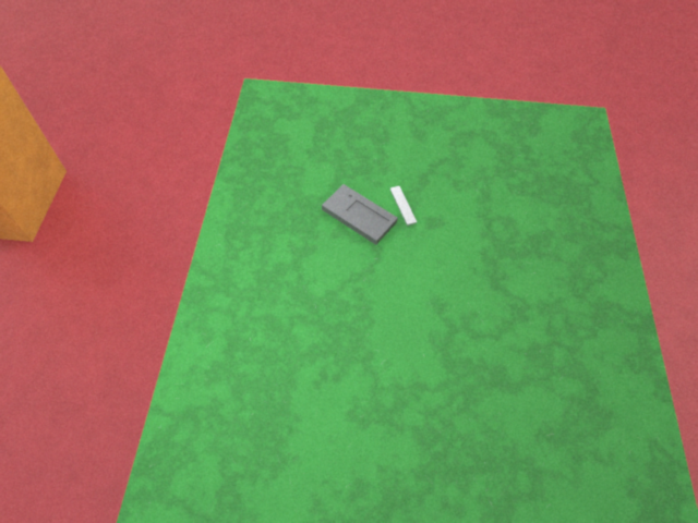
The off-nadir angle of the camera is 32 degrees.
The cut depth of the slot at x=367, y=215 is 0.004 m.
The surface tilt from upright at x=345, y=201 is 88 degrees.
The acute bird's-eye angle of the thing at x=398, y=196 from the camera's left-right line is 72 degrees.
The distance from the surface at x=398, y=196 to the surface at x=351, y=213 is 0.109 m.
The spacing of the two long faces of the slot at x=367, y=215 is 0.036 m.
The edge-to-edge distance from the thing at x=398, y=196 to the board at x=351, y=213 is 0.016 m.
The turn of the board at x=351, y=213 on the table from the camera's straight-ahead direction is 54 degrees.
